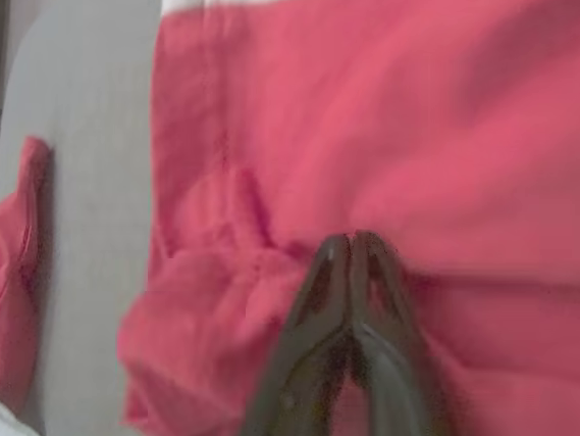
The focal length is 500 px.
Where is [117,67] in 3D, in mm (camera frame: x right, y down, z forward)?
(-96, -85, 293)

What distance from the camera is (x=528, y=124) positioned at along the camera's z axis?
0.08 metres

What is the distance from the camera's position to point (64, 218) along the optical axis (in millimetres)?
336

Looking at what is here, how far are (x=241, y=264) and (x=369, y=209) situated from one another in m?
0.04

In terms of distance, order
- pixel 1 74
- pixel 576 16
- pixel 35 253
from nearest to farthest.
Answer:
pixel 576 16 → pixel 35 253 → pixel 1 74

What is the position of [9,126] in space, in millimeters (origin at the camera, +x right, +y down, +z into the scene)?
(-264, -87, 502)

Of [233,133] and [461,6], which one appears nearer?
[461,6]

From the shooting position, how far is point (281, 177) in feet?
0.39

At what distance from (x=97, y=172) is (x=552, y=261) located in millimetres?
272

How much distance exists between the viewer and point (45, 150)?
360 millimetres

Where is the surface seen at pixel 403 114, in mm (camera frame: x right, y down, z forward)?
(21, -19, 91)

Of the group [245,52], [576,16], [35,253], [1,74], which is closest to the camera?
[576,16]

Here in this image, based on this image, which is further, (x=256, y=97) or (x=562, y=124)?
(x=256, y=97)

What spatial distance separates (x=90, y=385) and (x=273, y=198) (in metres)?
0.23

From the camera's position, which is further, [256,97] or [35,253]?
[35,253]

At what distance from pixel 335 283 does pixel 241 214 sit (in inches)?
1.84

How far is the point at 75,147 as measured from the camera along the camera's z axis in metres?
0.33

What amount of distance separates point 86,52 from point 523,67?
0.32 meters

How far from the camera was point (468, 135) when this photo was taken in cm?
8.2

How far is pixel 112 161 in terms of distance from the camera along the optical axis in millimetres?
285

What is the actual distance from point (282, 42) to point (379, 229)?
2.00 inches

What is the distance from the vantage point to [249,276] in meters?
0.12

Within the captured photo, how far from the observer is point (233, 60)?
0.13 meters
